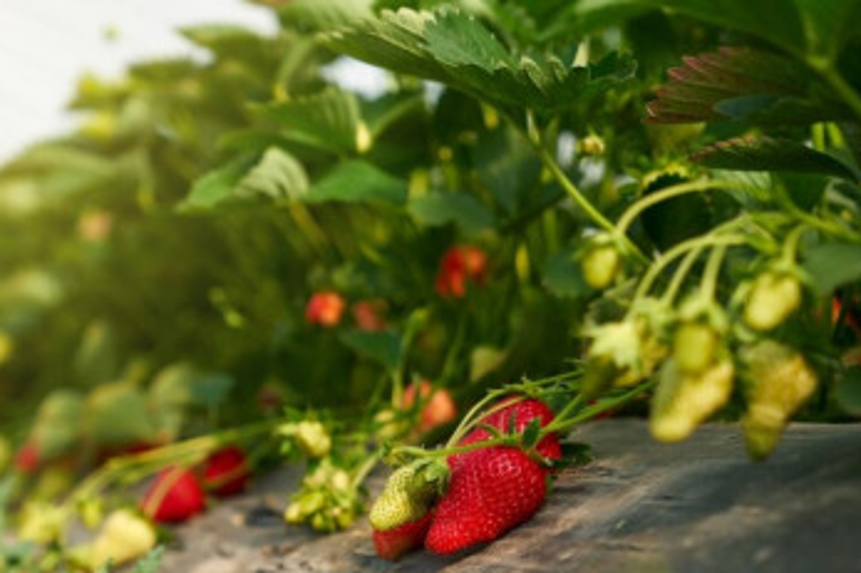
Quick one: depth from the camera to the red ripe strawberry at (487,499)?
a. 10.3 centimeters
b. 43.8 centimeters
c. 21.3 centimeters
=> b.
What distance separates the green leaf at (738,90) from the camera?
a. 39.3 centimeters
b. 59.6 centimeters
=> a.
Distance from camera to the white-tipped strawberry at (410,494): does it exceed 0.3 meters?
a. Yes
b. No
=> a.
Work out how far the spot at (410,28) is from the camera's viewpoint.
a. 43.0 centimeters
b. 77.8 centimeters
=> a.
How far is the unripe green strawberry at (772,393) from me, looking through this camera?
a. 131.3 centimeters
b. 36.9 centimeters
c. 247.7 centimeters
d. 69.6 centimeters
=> b.
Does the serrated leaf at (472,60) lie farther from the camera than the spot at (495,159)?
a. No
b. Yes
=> a.
